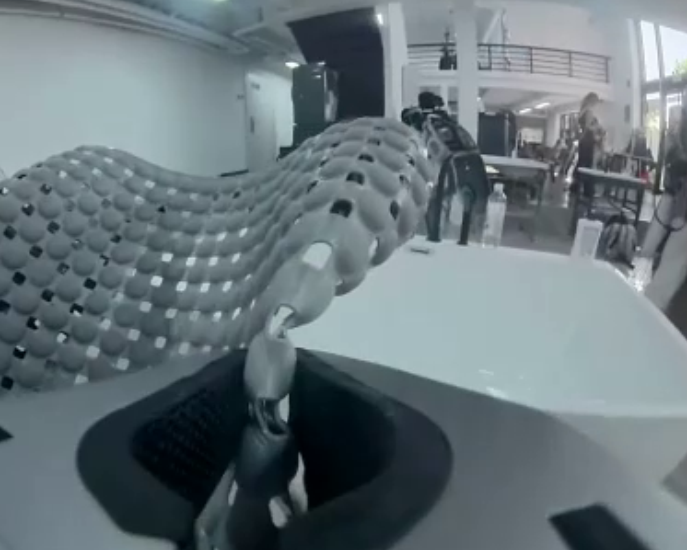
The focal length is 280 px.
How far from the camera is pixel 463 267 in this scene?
913 millimetres

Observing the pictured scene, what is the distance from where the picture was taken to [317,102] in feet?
10.452

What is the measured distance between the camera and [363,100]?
350.8cm

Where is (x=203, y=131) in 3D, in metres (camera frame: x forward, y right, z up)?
(3.469, -2.082, 2.149)

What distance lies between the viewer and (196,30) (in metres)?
2.287

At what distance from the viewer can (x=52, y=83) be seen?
4.306ft

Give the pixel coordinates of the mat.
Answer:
[151, 254]

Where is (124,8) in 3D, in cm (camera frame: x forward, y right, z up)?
(134.5, -201.8, 252.7)

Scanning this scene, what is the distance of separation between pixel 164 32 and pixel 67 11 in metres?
1.279

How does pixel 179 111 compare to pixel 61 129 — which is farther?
pixel 179 111

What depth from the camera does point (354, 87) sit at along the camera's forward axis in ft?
11.286

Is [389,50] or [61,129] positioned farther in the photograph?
[389,50]

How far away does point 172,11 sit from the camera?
1.994 m

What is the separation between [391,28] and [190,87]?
291.3 centimetres

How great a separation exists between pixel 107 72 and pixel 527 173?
4.743 m

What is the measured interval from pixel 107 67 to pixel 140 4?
90.4 centimetres

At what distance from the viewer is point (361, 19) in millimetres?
2779

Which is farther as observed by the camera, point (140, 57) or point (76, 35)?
point (140, 57)
